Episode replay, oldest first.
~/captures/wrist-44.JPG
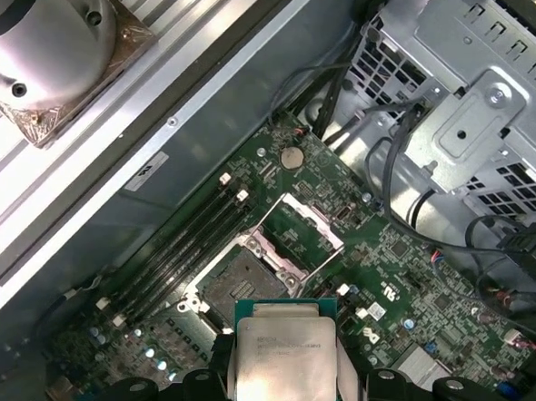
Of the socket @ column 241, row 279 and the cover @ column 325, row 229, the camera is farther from the socket.
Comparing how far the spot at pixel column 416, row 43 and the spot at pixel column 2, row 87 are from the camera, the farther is the spot at pixel column 2, row 87.
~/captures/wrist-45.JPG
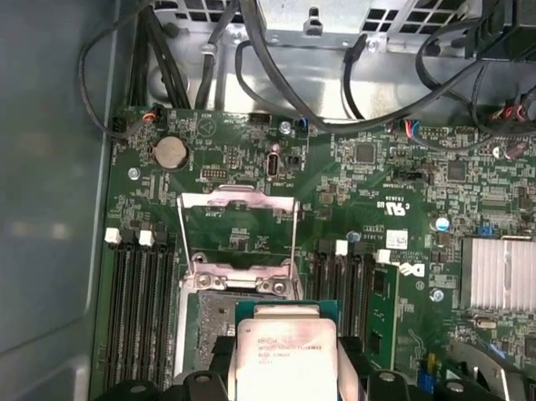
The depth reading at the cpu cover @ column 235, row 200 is 22.6 cm.
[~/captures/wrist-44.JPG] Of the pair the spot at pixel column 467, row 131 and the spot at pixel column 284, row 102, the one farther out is the spot at pixel column 284, row 102.
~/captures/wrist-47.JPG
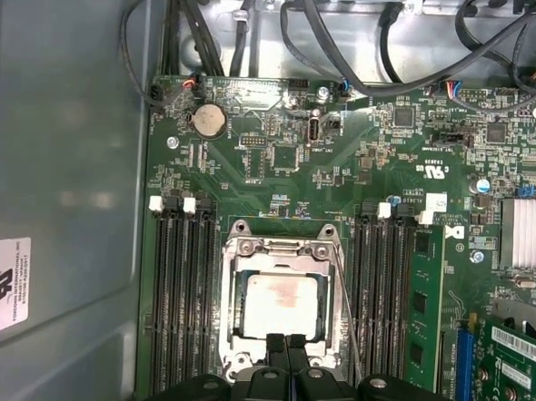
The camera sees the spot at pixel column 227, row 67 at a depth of 25.0 cm.
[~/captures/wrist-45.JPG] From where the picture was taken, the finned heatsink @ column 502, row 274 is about 21.1 cm away.
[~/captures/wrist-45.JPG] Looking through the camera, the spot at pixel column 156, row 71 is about 25.2 cm away.
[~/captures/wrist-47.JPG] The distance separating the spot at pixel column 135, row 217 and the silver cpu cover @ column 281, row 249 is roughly 9.3 cm.
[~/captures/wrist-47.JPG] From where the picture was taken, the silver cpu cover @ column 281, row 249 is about 22.1 cm away.
